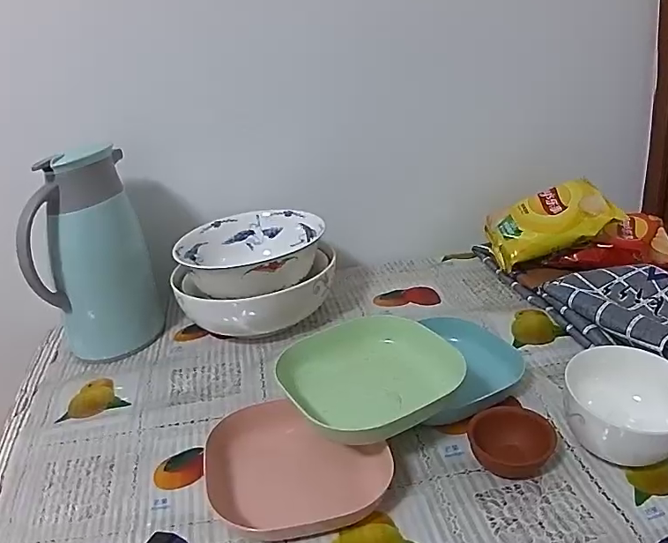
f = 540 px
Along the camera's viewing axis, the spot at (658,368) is 41.2 centimeters out.
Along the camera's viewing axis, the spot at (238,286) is 57.1 centimeters out.
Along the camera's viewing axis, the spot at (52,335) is 67.4 centimeters out.
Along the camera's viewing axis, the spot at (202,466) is 42.5 centimeters out.
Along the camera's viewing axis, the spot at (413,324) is 48.3 centimeters out.
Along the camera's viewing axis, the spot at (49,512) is 38.5 centimeters out.
